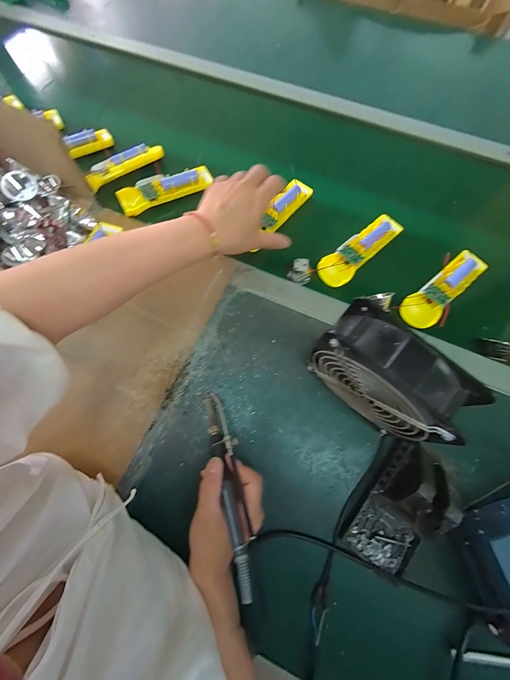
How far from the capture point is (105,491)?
27.4cm

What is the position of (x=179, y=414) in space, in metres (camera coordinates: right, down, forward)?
(-0.102, 0.101, 0.361)

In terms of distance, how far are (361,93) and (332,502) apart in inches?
31.37

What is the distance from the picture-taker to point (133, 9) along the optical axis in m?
0.663

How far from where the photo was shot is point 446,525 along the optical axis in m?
0.258

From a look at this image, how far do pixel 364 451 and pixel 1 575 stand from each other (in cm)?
35.1

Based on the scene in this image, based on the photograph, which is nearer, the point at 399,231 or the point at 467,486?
the point at 467,486

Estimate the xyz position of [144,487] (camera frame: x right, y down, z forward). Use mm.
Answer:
(-136, 182, 328)

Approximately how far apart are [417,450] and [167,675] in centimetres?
30.0

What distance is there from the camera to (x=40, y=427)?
1.090 ft

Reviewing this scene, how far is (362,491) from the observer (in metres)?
0.329

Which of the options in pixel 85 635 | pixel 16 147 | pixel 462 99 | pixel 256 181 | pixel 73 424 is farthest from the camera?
pixel 462 99

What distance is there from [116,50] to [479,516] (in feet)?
3.362

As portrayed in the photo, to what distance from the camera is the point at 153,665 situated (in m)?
0.182

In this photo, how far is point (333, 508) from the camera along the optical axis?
0.331 m

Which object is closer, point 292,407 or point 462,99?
point 292,407

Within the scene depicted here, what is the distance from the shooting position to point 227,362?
1.253 feet

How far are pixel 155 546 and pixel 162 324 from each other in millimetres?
265

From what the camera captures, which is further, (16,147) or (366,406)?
(16,147)

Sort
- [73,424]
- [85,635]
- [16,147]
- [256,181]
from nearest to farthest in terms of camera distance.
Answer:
[85,635] < [256,181] < [73,424] < [16,147]

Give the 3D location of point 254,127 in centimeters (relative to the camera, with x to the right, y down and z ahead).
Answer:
(0.0, -42.3, 53.0)

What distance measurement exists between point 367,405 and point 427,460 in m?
0.085

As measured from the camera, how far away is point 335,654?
0.282 metres
